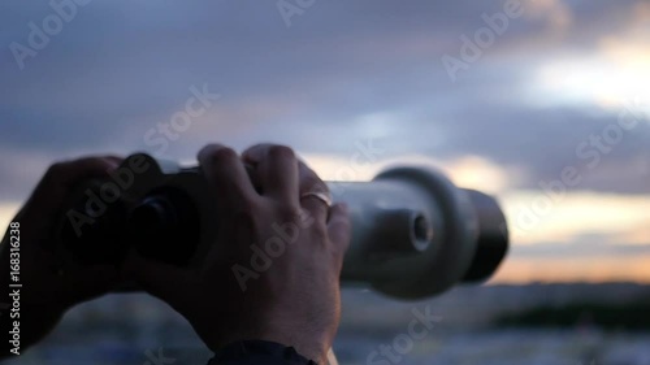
### Does the point at (157, 169) fall at a range of less than 2 meters from the camera?
Yes

### I'd like the distance from the camera to the binoculars.
1.41 meters

### Estimate how far from the lens the point at (324, 277) is.
1.29 meters

### How far off is the point at (315, 214) from whoever took this picture?
1.31 meters

### What is the distance between the camera and the point at (360, 256)?
1.39 meters

### distance the point at (157, 169) and the binoculars near (380, 251)
0.20 meters

